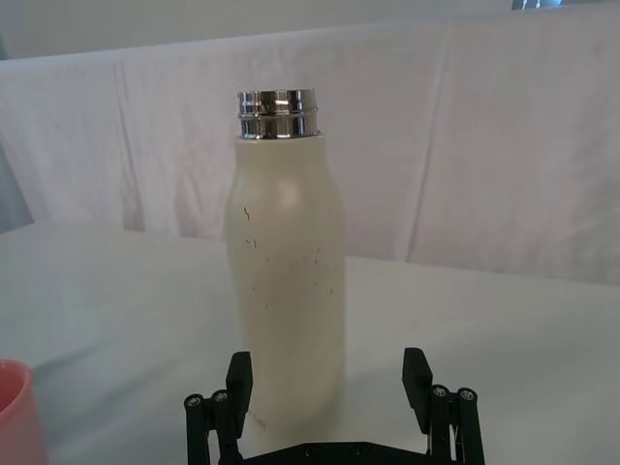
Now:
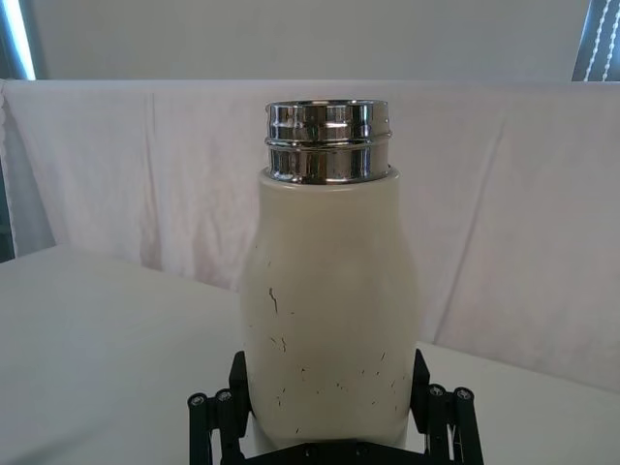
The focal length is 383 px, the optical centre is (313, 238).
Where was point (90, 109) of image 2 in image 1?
[60, 83]
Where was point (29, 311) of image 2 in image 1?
[22, 271]
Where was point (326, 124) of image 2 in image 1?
moved
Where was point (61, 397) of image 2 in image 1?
[67, 326]
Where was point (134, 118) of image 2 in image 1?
[105, 88]
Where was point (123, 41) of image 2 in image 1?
[83, 21]
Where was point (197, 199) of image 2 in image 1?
[174, 160]
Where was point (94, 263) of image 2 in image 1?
[78, 231]
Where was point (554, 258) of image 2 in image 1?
[500, 173]
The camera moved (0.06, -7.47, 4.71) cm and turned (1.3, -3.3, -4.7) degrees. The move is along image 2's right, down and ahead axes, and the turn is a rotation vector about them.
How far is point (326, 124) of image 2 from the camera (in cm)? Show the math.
Same point in image 1: it moved, so can't triangulate
Depth by eye ≈ 11.0 cm
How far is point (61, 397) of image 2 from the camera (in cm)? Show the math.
Same point in image 1: (67, 326)
Lens distortion: small
Without the rotation = (67, 326) rotated by (-1.3, 3.3, 4.7) degrees = (90, 313)
Shift in y = 313 - 397 = -84 px
Pixels from centre = 313 - 238 = 75 px
Depth = (focal length * move down - pixels from centre * move ahead) / shift = (383 * (-7.47) - 75 * 4.71) / (-84) = (-2861.01 - 353.25) / (-84) = -3214.26 / (-84) = 38.3 cm
